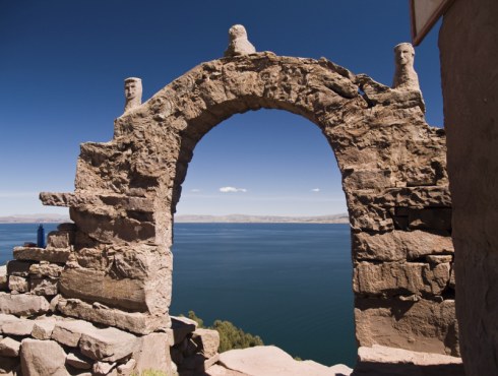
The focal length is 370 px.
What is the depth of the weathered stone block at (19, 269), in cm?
505.1
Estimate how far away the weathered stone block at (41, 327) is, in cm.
433.4
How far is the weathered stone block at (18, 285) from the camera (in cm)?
497.7
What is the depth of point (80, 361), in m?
4.059
